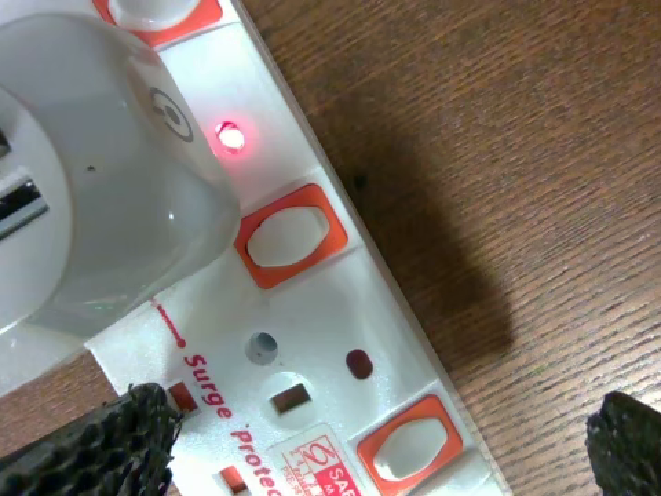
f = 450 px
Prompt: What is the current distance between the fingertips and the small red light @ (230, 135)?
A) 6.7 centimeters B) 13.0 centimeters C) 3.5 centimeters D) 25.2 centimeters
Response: A) 6.7 centimeters

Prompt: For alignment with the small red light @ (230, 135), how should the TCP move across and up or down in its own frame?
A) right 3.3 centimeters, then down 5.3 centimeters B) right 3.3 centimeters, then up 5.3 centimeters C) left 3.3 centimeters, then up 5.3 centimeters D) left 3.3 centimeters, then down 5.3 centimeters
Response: C) left 3.3 centimeters, then up 5.3 centimeters

